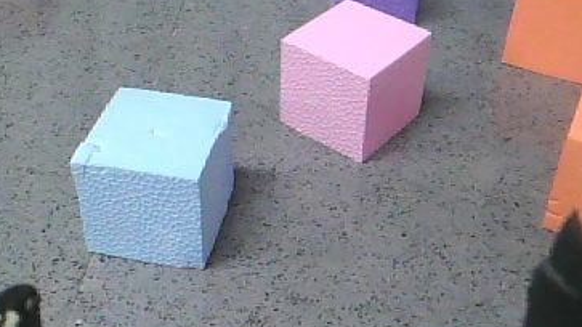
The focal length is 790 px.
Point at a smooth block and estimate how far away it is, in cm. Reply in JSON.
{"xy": [153, 167], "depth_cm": 35.3}
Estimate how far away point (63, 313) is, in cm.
36.2
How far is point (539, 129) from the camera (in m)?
0.472
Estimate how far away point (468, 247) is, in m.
0.395
